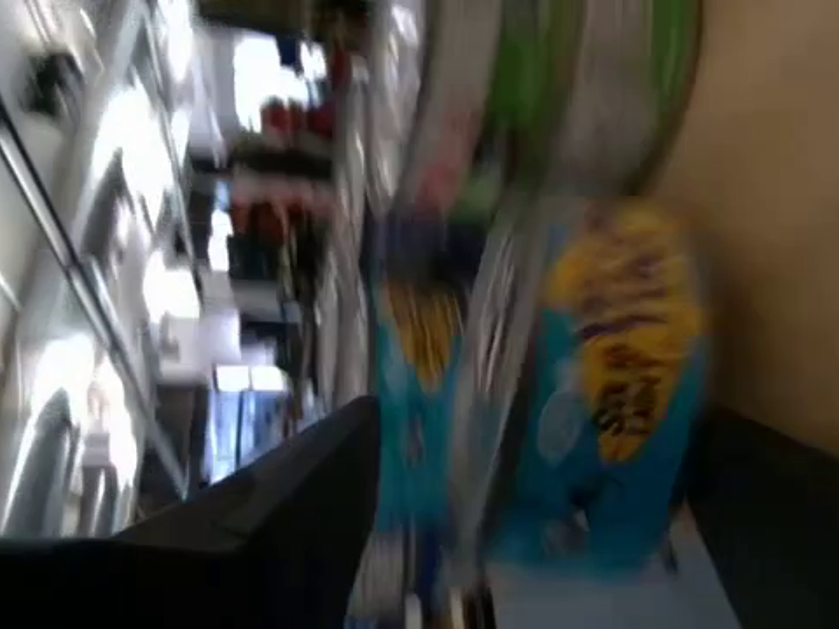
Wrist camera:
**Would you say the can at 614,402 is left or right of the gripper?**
right

